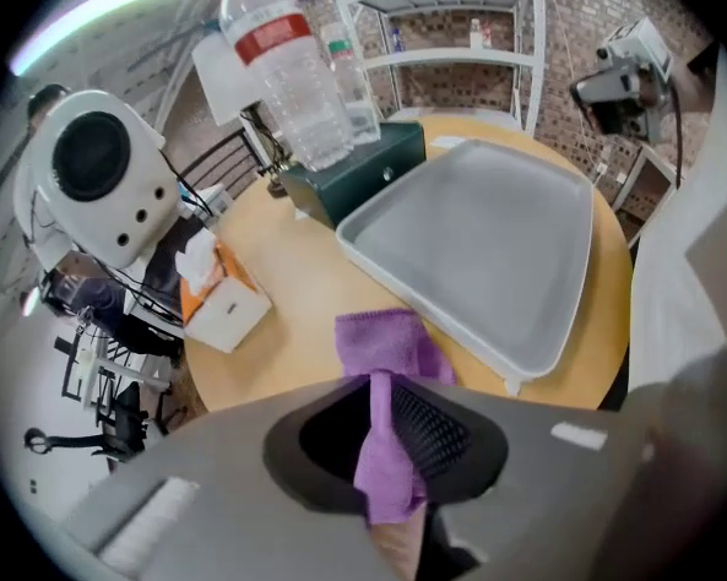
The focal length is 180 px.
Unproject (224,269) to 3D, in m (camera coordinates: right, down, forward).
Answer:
(-0.165, -0.025, 0.193)

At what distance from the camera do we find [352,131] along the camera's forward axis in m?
0.26

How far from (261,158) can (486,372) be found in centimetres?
334.6

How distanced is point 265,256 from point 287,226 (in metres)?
0.07

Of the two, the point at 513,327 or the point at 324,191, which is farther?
the point at 324,191

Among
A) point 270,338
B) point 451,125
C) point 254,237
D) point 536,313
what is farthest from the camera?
point 451,125

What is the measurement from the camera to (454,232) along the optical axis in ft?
0.67

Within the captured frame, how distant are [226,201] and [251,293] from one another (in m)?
1.02

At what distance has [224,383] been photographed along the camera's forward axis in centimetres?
19.8

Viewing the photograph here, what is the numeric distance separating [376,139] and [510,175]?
0.801 ft

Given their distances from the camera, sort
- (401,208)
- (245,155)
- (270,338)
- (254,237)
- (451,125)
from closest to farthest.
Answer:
1. (270,338)
2. (401,208)
3. (254,237)
4. (451,125)
5. (245,155)

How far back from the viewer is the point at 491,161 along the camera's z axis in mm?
258

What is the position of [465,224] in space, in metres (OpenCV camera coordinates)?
(0.127, -0.083, 0.205)

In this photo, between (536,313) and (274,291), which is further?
(274,291)

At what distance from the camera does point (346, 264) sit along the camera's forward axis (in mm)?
239

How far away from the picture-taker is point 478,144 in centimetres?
28.6

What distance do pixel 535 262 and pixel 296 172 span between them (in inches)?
14.39

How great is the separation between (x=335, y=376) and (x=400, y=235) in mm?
176

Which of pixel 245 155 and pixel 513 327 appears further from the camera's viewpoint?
pixel 245 155

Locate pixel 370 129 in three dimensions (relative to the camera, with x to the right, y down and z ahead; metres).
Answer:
(0.009, -0.283, 0.261)

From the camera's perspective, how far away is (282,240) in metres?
0.31

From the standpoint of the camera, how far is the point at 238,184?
259.9cm

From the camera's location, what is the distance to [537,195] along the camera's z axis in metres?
0.20
